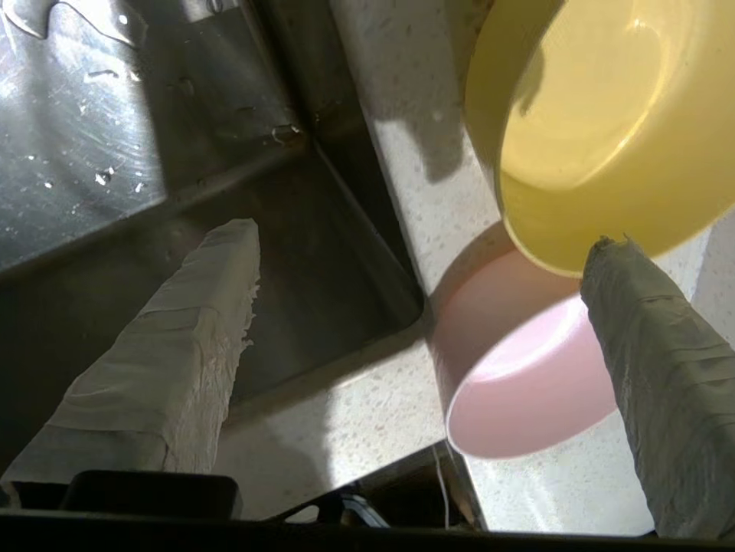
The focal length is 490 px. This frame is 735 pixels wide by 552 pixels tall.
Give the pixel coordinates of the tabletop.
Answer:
[344, 429]

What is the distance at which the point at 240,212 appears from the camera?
38.8 centimetres

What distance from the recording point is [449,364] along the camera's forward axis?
0.22m

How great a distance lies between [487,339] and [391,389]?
84 mm

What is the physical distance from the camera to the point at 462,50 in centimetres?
16.8

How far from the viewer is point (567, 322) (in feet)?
0.92

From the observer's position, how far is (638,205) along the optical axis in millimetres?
211

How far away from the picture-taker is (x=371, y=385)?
261mm

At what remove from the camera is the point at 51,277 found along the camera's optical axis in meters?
0.38

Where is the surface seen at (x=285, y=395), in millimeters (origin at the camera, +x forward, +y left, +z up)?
(256, 42, -62)

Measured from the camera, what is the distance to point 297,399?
0.25 m

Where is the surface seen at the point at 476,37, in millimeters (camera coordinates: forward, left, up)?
(166, -37, 81)
